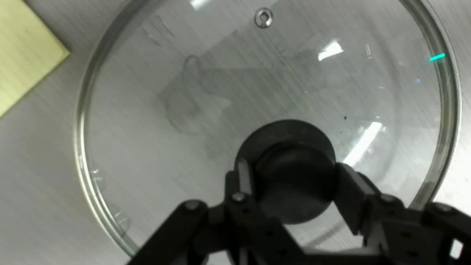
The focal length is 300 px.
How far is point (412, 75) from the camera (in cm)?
23.5
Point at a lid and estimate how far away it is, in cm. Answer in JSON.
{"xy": [209, 68], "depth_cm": 23.4}
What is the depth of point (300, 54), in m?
0.23
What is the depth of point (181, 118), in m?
0.25
